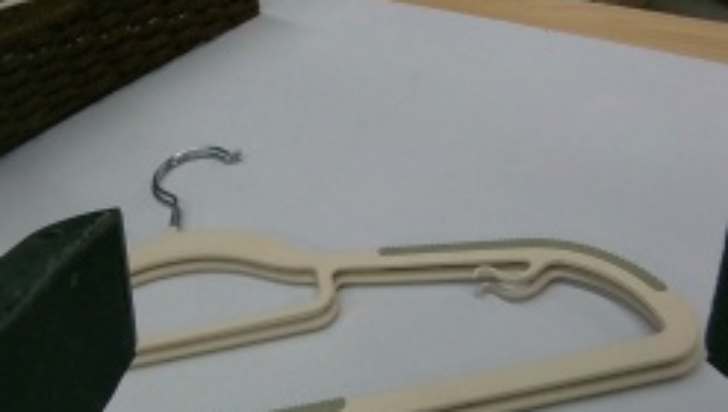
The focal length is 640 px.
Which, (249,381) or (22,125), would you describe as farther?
(22,125)

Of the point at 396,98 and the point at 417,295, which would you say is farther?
the point at 396,98

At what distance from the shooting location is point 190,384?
0.260 m

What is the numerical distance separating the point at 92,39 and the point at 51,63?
32 millimetres

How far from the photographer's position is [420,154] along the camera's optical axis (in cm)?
35.7

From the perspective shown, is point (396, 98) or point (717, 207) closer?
point (717, 207)

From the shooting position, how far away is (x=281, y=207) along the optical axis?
1.112ft

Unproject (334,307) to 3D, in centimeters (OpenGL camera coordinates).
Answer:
(-1.3, -4.4, -27.8)

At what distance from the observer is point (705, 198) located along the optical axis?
0.978ft

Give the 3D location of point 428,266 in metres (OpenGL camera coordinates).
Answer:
(0.029, -0.027, -0.286)

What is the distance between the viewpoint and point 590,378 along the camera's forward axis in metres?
0.231

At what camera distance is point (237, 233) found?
31.8 centimetres

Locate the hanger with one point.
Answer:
(402, 401)

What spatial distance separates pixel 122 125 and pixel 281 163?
0.133 meters

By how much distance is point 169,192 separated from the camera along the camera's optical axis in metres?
0.364

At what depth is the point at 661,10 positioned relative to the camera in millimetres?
1701

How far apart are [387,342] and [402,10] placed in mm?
324

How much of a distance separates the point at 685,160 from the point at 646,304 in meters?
0.106
